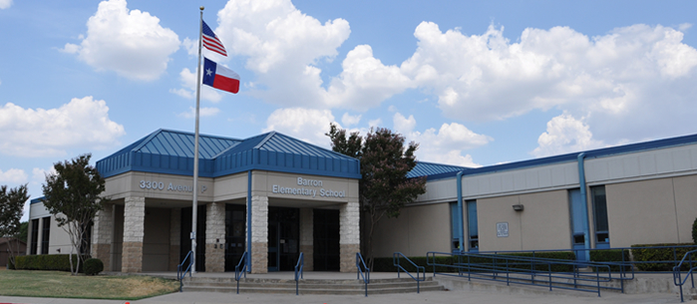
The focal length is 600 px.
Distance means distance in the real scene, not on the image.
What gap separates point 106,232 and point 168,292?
396 inches

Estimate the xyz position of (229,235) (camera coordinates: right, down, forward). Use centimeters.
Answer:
(-523, 369, 2645)

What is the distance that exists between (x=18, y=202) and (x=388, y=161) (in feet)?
81.7

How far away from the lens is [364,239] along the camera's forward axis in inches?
1182

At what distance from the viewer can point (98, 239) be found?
25641mm

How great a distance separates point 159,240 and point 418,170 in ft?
44.3

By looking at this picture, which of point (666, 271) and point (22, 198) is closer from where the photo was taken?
point (666, 271)

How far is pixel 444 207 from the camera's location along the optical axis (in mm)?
26641

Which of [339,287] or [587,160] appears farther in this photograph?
[587,160]

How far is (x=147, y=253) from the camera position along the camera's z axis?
90.8ft

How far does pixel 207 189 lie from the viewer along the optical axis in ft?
83.0

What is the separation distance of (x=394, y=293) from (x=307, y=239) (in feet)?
36.4

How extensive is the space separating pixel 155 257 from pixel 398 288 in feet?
47.3

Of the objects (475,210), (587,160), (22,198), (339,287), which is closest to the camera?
(339,287)

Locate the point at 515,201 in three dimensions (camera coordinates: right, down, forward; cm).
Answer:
(665, 199, 2395)

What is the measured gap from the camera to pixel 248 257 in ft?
74.7

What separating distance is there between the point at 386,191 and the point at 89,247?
13885mm

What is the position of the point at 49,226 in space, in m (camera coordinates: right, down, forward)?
(-17.91, 4.48, 35.94)

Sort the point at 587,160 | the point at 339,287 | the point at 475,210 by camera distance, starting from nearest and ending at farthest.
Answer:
the point at 339,287 < the point at 587,160 < the point at 475,210

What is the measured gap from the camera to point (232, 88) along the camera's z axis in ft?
77.2

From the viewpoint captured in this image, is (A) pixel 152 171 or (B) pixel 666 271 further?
(A) pixel 152 171

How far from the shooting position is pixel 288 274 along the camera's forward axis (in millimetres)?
23094

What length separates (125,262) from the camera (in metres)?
23.5
